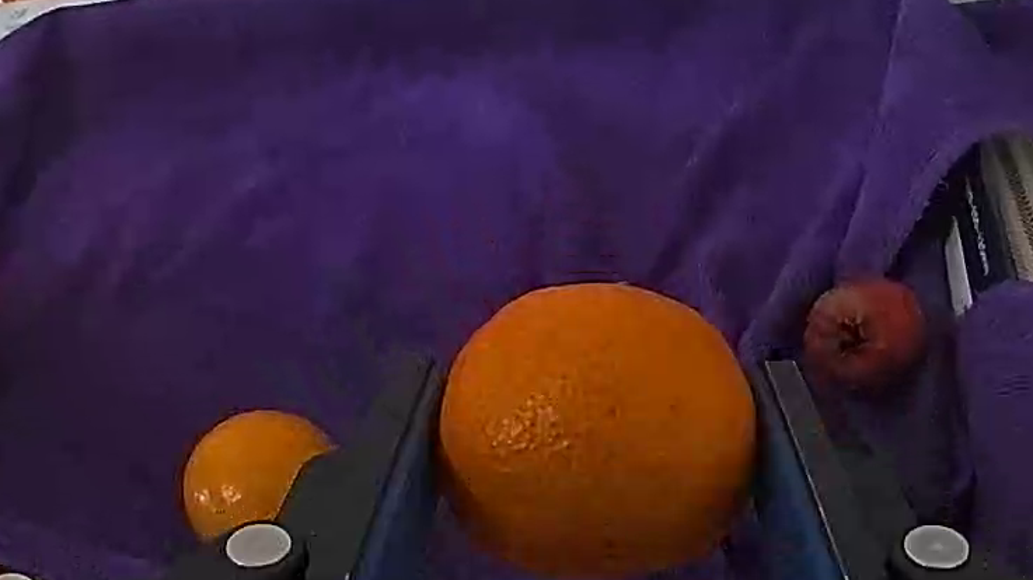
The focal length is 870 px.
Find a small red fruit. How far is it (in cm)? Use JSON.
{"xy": [864, 331], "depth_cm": 15.5}
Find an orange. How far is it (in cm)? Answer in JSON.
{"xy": [599, 425], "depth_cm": 9.6}
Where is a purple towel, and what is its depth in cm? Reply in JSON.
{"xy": [210, 203], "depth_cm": 24.3}
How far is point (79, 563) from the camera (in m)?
0.121
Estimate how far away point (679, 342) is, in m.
0.105
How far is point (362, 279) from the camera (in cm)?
21.2
